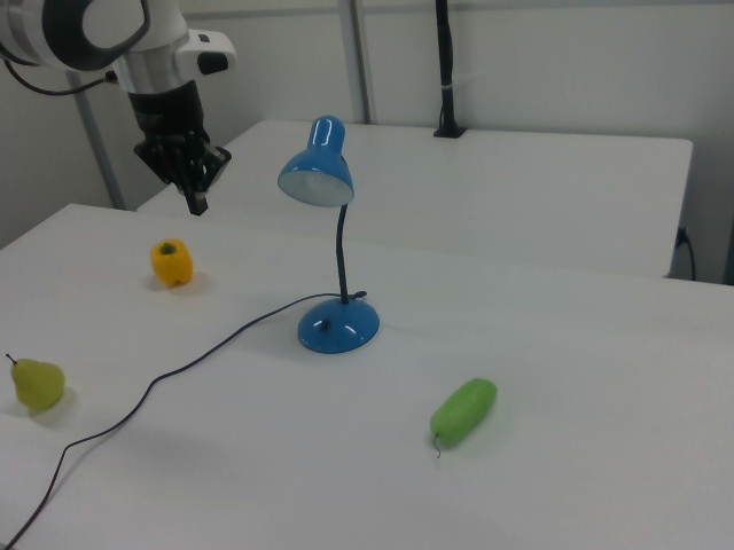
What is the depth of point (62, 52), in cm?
62.2
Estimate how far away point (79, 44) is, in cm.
62.2
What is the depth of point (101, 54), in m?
0.640
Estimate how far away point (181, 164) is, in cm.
82.5
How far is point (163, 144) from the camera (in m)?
0.818
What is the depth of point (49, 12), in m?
0.602
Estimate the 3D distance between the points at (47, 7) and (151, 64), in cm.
13.2
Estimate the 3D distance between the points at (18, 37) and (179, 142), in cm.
21.5
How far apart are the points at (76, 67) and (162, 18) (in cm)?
11.3
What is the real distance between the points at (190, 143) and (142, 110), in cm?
6.5
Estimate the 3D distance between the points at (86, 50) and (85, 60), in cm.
1.1
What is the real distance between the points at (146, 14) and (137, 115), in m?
0.135
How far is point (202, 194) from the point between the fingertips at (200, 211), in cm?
3.0
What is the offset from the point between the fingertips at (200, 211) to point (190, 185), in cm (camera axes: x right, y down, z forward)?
-0.1, -2.8, -4.4
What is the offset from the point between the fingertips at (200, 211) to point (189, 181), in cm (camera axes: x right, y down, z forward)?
-0.1, -3.2, -4.7
